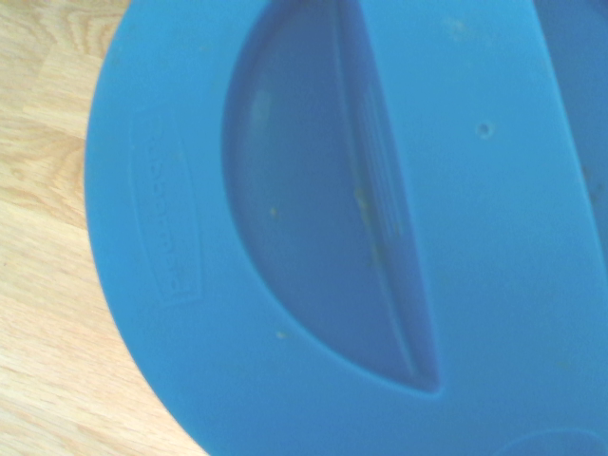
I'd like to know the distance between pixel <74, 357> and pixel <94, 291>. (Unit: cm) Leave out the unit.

3.9

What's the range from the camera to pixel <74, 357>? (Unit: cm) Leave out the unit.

33.2

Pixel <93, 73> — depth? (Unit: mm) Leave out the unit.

358

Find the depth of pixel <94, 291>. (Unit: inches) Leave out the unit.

13.3

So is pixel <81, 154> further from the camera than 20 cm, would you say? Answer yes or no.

Yes

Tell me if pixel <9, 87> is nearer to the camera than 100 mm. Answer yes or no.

No

